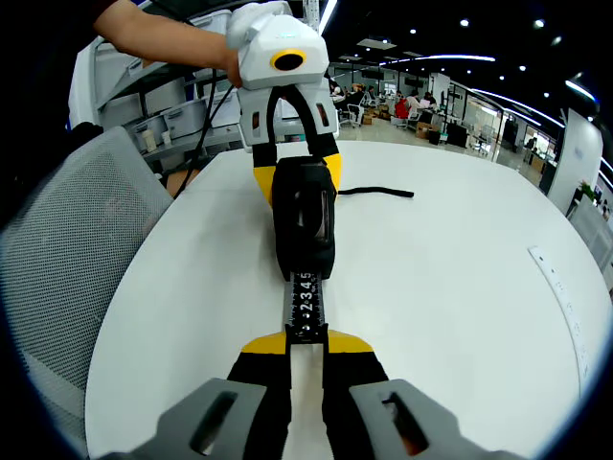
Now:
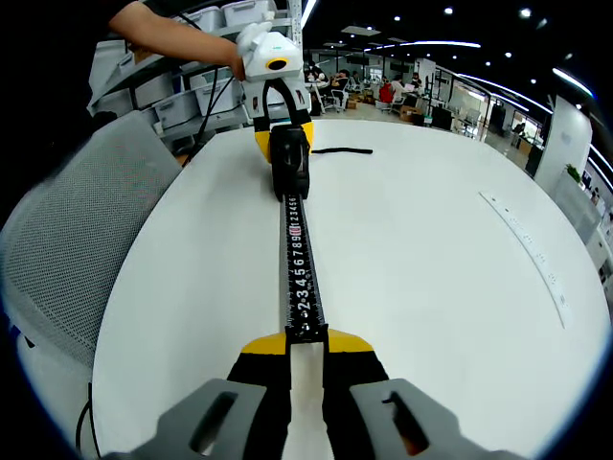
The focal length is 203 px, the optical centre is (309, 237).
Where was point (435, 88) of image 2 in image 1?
[449, 104]
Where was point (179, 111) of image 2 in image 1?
[188, 121]
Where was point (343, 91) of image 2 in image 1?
[359, 106]
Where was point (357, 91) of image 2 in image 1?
[373, 106]
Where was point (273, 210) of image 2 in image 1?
[282, 297]
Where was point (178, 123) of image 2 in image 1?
[187, 133]
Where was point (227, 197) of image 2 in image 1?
[218, 262]
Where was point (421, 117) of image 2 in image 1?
[437, 134]
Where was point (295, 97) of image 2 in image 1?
[315, 114]
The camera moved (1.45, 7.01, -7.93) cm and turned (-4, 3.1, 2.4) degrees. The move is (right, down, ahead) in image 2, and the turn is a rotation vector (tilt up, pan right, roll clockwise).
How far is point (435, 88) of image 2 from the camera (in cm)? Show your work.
In image 1: (449, 104)
Lens distortion: too large to triangulate
Depth ≈ 343.9 cm
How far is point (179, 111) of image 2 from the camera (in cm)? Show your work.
In image 1: (188, 121)
Lens distortion: too large to triangulate
Depth ≈ 96.1 cm
